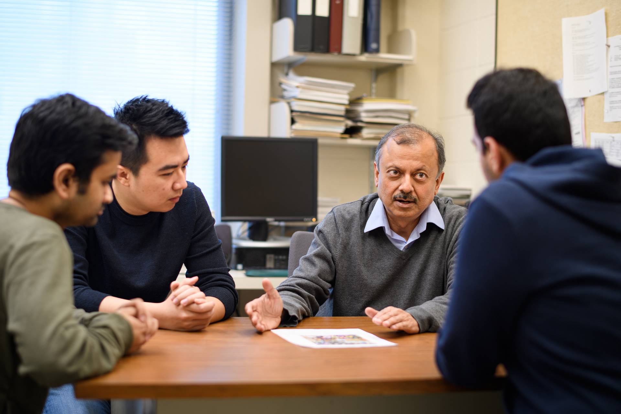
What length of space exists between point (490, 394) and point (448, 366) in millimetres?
364

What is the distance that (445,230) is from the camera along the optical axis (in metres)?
1.85

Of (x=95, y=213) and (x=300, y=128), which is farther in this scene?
(x=300, y=128)

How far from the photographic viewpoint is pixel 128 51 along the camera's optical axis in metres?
3.25

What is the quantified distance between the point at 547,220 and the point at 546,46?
1854 millimetres

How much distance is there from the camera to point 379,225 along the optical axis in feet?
5.99

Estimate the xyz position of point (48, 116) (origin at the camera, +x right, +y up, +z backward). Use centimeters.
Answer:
(-46, 16, -103)

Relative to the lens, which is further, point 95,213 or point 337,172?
point 337,172

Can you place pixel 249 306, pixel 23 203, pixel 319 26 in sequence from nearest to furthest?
pixel 23 203
pixel 249 306
pixel 319 26

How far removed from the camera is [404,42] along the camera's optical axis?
11.0 feet

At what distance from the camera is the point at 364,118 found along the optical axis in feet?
10.3

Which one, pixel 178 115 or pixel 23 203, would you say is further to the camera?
pixel 178 115

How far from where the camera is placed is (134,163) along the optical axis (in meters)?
1.61

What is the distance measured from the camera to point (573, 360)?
88cm

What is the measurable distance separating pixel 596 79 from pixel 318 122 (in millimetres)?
1374

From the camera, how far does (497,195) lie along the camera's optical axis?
0.94 meters

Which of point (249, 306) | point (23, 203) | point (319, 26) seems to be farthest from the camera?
point (319, 26)

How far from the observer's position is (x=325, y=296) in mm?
1775

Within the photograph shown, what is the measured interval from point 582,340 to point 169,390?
25.7 inches

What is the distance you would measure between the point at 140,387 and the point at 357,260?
3.19ft

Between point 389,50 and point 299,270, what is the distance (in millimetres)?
2167

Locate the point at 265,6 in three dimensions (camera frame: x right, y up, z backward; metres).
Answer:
(-0.25, 1.12, -3.27)

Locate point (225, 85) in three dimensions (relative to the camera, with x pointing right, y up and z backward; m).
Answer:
(-0.50, 0.71, -3.44)
